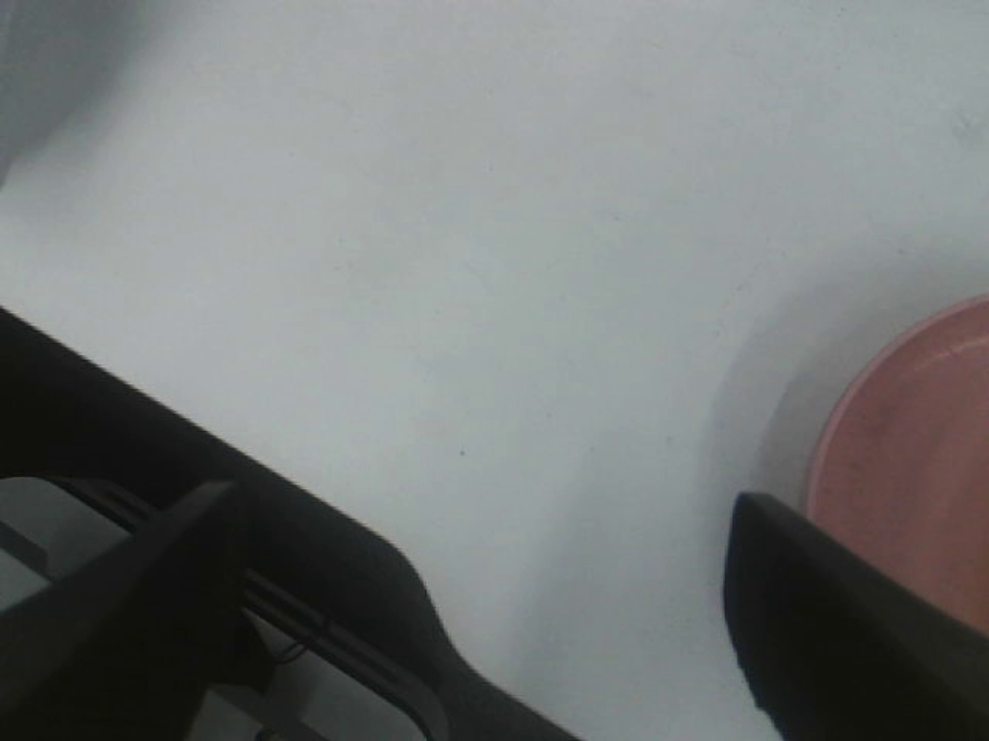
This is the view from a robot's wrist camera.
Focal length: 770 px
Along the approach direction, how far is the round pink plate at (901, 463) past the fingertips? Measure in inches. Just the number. 6.1
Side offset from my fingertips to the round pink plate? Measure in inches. 6.2 to the right
